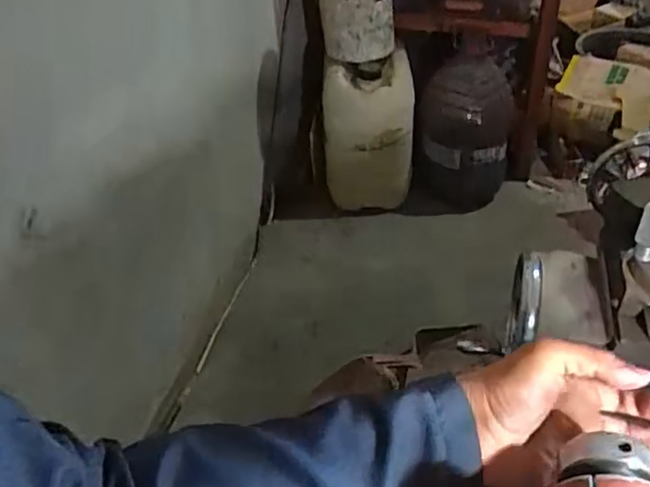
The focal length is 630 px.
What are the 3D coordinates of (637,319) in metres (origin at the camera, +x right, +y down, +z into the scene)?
(0.301, 0.073, 0.581)

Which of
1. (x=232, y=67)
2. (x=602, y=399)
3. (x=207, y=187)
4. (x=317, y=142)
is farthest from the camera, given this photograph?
(x=317, y=142)

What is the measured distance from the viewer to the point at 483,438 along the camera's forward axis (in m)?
0.383

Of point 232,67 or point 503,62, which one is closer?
point 232,67

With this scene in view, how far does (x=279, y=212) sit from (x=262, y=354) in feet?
1.677

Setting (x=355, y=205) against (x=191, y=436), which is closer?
(x=191, y=436)

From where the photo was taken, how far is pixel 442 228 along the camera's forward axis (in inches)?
69.25

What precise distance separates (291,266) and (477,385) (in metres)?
1.291

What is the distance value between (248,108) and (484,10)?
69.6 centimetres

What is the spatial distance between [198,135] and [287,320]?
52.7 cm

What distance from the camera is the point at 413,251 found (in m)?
1.693

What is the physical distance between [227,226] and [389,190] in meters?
0.466

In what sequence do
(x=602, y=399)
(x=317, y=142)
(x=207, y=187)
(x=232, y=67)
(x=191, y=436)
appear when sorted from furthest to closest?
(x=317, y=142) → (x=207, y=187) → (x=232, y=67) → (x=602, y=399) → (x=191, y=436)

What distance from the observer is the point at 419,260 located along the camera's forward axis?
1.680 meters

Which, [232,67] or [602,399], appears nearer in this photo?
[602,399]

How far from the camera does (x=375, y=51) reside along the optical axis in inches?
63.43

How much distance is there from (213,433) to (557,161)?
179.6cm

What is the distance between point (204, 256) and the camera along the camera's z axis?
1727 millimetres

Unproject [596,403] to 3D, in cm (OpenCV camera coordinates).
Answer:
(19.1, 11.2, 42.9)

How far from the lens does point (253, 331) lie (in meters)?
1.644

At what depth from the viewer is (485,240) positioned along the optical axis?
1740mm

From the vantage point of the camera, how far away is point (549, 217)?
180.3 centimetres

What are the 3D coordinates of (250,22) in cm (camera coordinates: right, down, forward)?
(-14.7, -44.2, 125.4)
